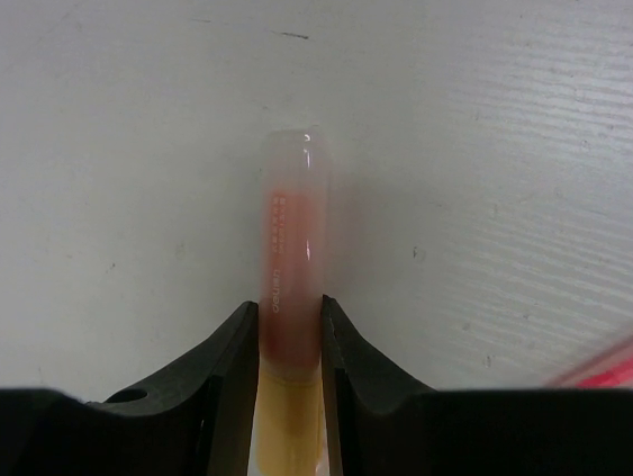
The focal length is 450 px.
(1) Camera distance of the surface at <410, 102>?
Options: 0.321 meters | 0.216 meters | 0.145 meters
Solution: 0.145 meters
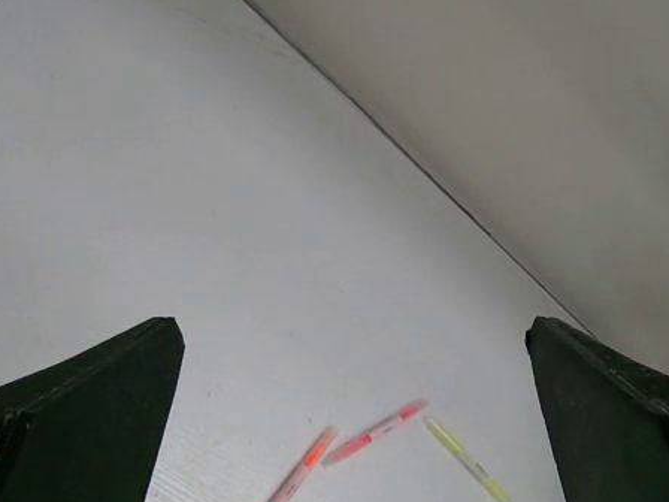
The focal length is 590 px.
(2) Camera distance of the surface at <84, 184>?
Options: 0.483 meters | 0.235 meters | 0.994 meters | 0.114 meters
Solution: 0.483 meters
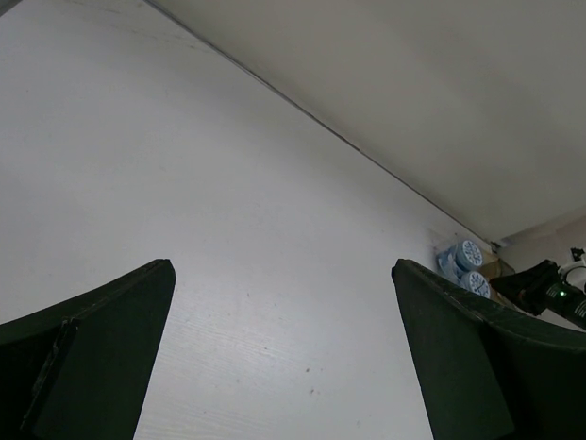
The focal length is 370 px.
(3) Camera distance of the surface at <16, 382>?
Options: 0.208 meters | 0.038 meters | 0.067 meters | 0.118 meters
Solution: 0.067 meters
